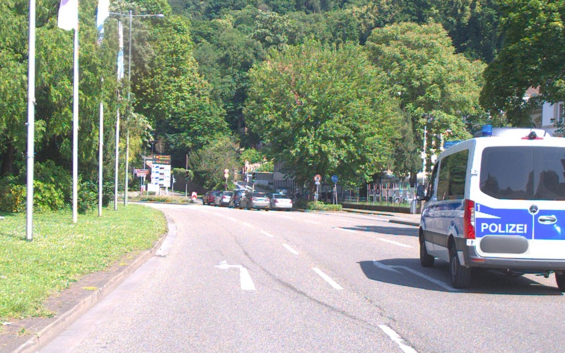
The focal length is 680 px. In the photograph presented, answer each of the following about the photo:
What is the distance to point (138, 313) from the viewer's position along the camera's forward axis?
27.9ft

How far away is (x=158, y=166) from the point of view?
251 feet

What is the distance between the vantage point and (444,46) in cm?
7785

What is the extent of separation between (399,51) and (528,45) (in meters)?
53.2

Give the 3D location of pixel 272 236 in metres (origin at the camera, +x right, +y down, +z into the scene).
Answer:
(-0.33, 1.89, 22.37)

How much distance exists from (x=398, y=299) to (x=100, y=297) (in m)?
4.18

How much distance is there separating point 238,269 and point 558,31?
14.9 meters

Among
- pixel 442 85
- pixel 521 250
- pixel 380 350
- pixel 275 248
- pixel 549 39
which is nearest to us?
pixel 380 350

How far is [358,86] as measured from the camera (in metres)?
64.1

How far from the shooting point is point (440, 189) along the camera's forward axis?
506 inches

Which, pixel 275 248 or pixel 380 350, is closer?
pixel 380 350

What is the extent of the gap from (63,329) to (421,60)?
72.3m

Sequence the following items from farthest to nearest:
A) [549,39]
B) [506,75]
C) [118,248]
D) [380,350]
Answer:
[506,75]
[549,39]
[118,248]
[380,350]

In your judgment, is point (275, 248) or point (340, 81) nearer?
point (275, 248)

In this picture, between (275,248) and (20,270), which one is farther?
(275,248)

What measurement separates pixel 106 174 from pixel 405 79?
170 ft

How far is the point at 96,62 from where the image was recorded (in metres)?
25.9

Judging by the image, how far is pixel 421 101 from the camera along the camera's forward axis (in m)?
74.0

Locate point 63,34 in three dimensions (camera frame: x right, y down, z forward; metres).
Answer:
(-8.30, -5.14, 25.75)

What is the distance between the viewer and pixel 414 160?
74111mm

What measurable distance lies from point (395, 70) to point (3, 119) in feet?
182

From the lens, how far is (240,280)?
1152 centimetres

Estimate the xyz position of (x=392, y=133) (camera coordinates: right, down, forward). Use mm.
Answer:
(10120, -3794, 63309)
